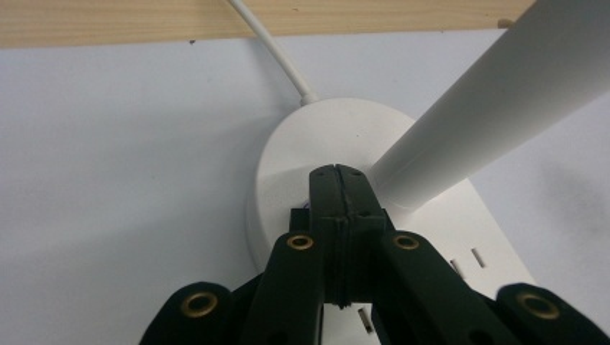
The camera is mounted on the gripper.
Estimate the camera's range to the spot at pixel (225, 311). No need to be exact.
Somewhere near 0.05 m.
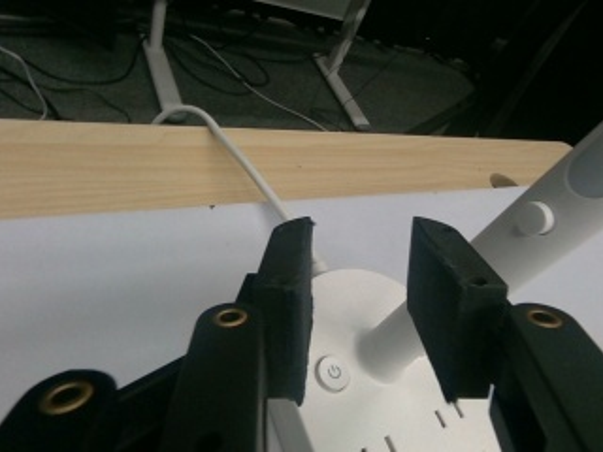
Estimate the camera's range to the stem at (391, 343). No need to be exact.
Somewhere near 0.17 m.
